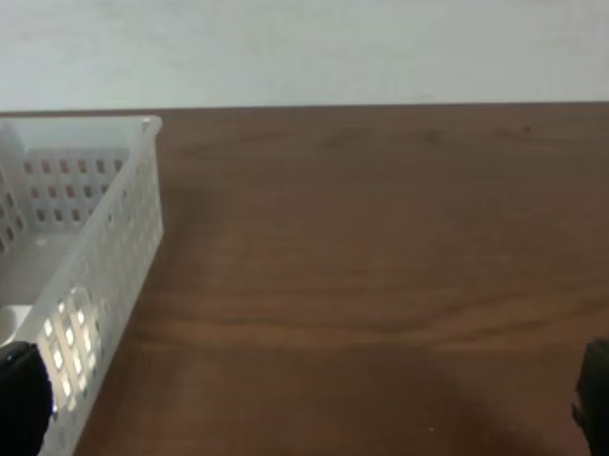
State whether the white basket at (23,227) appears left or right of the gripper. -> left
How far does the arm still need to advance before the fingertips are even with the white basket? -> ~29.4 centimetres
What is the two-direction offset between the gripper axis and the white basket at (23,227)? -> left 21.1 centimetres, down 13.5 centimetres
